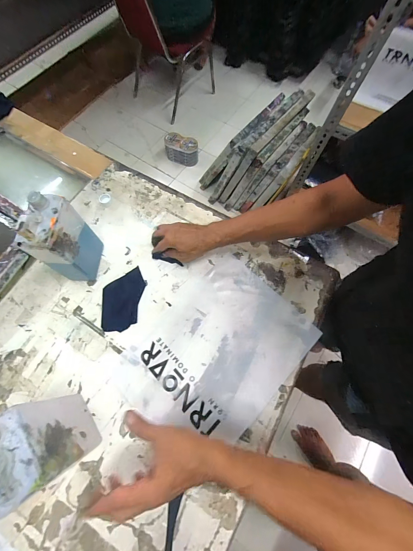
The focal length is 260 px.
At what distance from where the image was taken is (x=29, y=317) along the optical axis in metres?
0.543

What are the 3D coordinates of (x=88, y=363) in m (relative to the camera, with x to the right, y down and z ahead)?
(-0.228, 0.164, 0.521)

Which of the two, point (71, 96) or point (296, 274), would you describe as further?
point (71, 96)

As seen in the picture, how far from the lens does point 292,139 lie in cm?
109.6

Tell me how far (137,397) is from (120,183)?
48.7cm

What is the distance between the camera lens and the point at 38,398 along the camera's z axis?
0.497 meters

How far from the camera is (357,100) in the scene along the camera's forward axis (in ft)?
2.343

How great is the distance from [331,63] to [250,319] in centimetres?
215.7

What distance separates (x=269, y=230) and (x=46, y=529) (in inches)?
23.43

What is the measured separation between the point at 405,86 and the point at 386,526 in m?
1.040

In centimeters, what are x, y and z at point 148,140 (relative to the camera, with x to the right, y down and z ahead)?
(-38.3, -91.0, 162.7)

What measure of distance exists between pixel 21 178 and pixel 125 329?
0.508 meters

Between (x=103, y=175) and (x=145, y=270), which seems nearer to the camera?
(x=145, y=270)

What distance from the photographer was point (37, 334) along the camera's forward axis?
1.747 feet

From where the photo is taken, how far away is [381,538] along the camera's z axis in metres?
0.280

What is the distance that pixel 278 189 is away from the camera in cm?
111.3

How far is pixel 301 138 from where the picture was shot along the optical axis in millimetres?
1103

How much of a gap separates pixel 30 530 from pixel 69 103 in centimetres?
195.1

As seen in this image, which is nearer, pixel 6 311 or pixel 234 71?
pixel 6 311

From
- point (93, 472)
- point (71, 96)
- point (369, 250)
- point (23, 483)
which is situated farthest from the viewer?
point (71, 96)

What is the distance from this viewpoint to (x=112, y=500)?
334 millimetres

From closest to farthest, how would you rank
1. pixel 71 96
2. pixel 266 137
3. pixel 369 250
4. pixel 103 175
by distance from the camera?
pixel 103 175, pixel 266 137, pixel 369 250, pixel 71 96

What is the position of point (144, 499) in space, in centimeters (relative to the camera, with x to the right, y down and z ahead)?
(-7.1, 24.9, 32.7)
